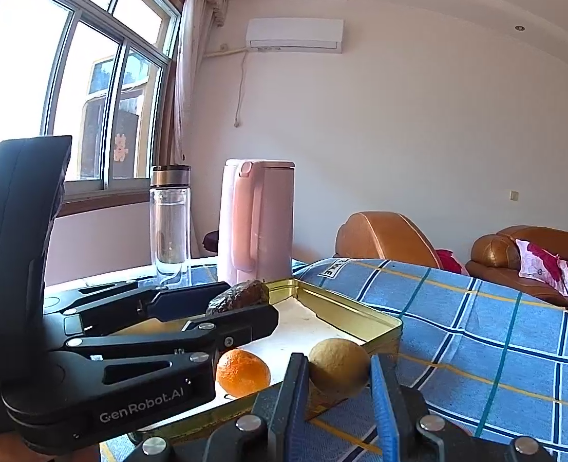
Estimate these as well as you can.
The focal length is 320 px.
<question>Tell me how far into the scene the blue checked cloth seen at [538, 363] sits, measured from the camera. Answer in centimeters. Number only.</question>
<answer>26.0</answer>
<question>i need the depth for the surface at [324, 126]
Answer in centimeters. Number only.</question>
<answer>248.5</answer>
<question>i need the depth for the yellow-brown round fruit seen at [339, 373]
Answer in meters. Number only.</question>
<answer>0.110</answer>
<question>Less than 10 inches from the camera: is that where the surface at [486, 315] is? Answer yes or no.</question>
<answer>No.</answer>
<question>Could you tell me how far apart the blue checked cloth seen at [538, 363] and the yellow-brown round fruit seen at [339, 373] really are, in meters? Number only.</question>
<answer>0.332</answer>
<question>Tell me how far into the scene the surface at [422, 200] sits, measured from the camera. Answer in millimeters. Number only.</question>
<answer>2466</answer>
